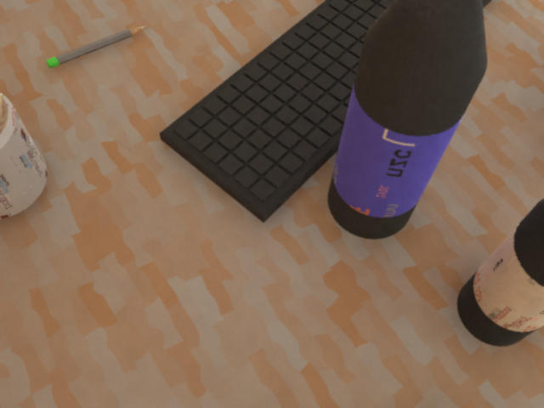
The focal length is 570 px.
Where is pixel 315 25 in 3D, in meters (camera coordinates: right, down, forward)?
(0.046, -0.186, 0.593)

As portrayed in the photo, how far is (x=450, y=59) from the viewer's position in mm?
315

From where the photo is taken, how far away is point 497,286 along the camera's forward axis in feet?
1.283

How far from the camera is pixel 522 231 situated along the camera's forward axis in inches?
13.97

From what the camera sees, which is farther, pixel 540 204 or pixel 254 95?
pixel 254 95

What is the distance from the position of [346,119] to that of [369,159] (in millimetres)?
35

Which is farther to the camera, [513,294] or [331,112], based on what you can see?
[331,112]

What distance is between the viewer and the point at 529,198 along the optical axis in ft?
1.698

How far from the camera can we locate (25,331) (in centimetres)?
44.3

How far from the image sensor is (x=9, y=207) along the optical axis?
0.475m

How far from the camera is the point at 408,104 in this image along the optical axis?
0.338m

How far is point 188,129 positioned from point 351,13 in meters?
0.225

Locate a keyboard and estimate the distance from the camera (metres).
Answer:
[279, 109], 0.540 metres

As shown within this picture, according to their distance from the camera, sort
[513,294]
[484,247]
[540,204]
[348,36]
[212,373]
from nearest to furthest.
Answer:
1. [540,204]
2. [513,294]
3. [212,373]
4. [484,247]
5. [348,36]

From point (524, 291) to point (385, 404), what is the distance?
0.443 feet

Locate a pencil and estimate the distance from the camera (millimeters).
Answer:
(92, 47), 581 millimeters

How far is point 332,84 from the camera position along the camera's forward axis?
0.555 m

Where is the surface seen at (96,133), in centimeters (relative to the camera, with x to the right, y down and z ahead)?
(-16.6, -6.6, 53.7)

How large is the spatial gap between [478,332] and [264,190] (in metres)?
0.207
